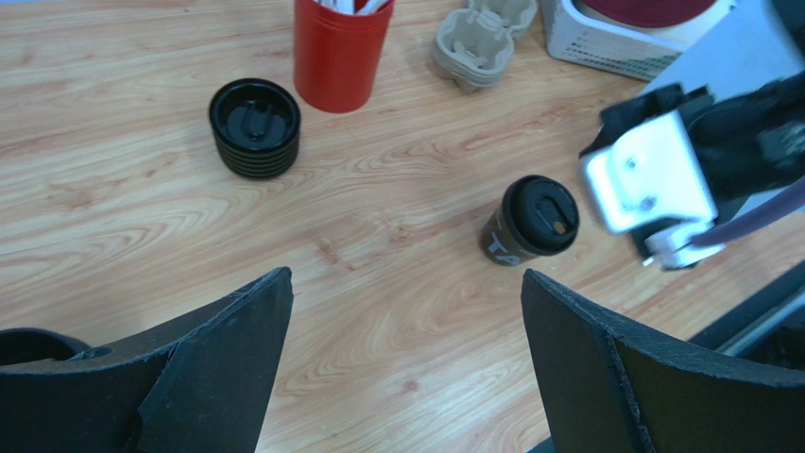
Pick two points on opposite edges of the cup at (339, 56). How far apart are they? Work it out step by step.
True size ≈ 9.9 cm
Edge pixels: (294, 56), (379, 56)
Apparent size = 379 - 294 = 85 px
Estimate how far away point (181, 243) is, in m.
0.422
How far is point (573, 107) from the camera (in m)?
0.651
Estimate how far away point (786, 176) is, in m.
0.208
